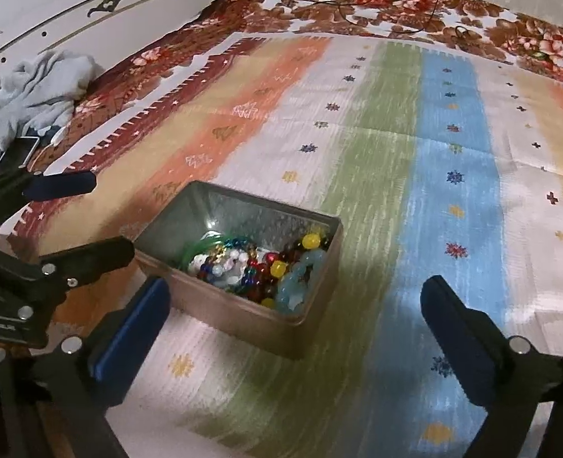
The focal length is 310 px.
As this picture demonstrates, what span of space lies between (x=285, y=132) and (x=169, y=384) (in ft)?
1.145

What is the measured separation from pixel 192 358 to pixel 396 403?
0.159m

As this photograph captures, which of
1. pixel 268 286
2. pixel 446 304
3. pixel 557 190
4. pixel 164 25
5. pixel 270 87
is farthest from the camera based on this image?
pixel 164 25

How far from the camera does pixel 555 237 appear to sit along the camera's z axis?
0.822 ft

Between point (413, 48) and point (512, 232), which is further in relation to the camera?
point (413, 48)

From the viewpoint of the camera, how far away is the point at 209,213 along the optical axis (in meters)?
0.300

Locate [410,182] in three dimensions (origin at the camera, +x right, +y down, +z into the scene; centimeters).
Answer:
(15.0, -5.2, 33.7)

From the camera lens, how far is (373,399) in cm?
19.3

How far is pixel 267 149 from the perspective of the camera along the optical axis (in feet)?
1.327

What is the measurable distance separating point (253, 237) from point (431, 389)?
0.204 metres

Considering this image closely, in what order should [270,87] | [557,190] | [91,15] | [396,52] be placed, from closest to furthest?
[557,190], [270,87], [396,52], [91,15]

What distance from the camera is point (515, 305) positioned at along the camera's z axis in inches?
8.50

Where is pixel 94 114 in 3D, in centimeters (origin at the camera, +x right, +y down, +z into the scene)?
(-39.9, -22.6, 53.6)

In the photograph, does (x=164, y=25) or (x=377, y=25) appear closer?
(x=377, y=25)

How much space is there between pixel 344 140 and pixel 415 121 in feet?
0.403

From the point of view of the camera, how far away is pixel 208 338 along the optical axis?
243 millimetres

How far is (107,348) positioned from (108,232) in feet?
0.994

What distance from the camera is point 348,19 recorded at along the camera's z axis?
75.7cm

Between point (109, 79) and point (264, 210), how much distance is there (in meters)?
0.710

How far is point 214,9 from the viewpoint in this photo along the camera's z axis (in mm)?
937

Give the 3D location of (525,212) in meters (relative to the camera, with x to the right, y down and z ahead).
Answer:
(0.283, -0.010, 0.281)

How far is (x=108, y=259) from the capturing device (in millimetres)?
141

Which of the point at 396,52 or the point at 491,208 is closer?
the point at 491,208
